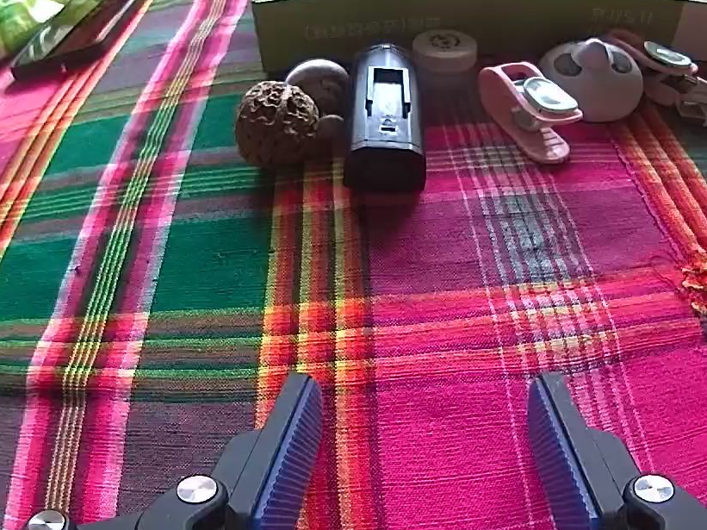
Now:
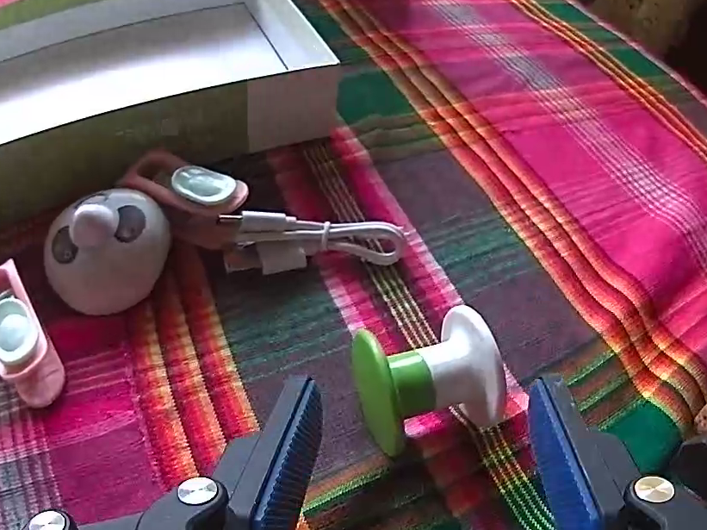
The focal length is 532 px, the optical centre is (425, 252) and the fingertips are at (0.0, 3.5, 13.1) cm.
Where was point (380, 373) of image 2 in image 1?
out of view
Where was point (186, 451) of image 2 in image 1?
[676, 209]
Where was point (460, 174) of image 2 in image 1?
out of view
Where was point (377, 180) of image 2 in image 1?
out of view
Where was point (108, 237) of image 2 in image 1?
[608, 65]
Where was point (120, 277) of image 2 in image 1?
[612, 96]
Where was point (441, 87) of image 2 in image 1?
out of view
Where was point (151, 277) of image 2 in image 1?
[633, 104]
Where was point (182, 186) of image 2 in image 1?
[652, 51]
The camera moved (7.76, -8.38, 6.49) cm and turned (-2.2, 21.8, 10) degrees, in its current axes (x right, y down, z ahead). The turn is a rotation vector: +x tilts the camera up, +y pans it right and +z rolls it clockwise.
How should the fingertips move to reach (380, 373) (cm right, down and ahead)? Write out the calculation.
Same point in image 1: out of view, so can't triangulate
Estimated depth ≈ 11.9 cm
Right of the camera = (x - centre x) × depth / focal length = (380 - 425) × 11.9 / 532 = -1.0 cm
Down from the camera = (y - centre y) × depth / focal length = (373 - 252) × 11.9 / 532 = 2.7 cm
From the fingertips = (right, down, depth) - fingertips = (-1.0, 2.7, 11.9) - (0.0, 3.5, 13.1) = (-1.0, -0.8, -1.2) cm
Is that point where the fingertips would close? yes
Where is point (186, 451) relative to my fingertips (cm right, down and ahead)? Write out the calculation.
Same point in image 1: (676, 209)
Lens distortion: too large to triangulate
Estimated depth ≈ 12.5 cm
Right of the camera ≈ -6.4 cm
Down from the camera ≈ 5.3 cm
From the fingertips = (right, down, depth) - fingertips = (-6.4, 5.3, 12.5) - (0.0, 3.5, 13.1) = (-6.4, 1.8, -0.6) cm
Is that point where the fingertips would close? no
